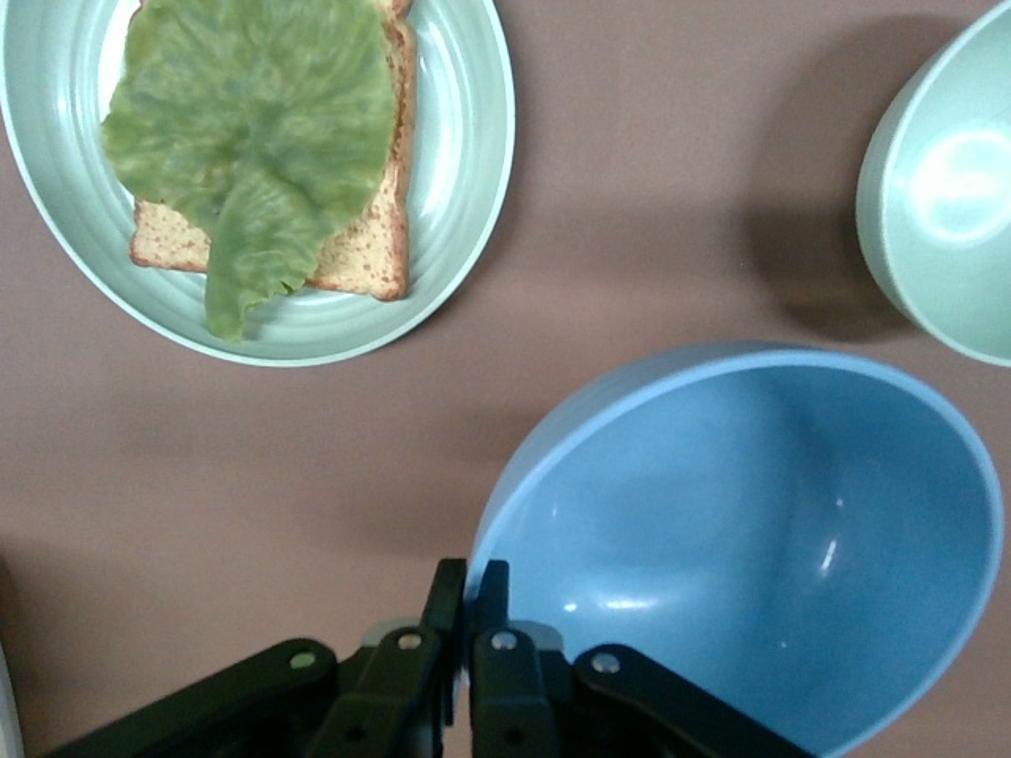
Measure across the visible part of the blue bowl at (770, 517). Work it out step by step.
Physical size ≈ 12.2 cm
Opposite edges: (531, 436), (982, 610)
Apparent size = √((982 - 531)² + (610 - 436)²) = 483 px
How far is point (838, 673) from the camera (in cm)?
17.7
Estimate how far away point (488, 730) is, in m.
0.09
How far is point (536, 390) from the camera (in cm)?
29.5
